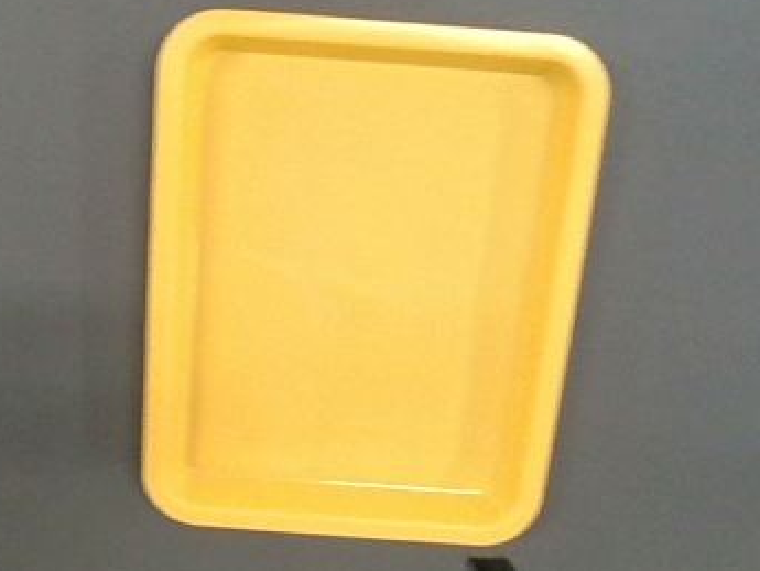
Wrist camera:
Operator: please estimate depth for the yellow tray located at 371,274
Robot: Close to 555 mm.
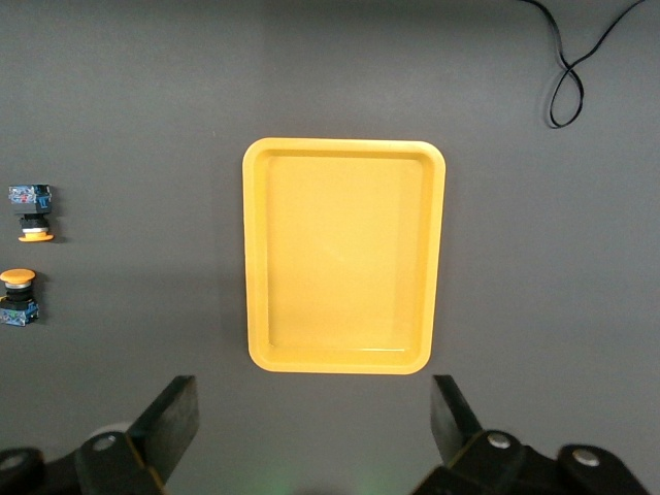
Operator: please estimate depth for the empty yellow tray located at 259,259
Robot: Close to 557 mm.
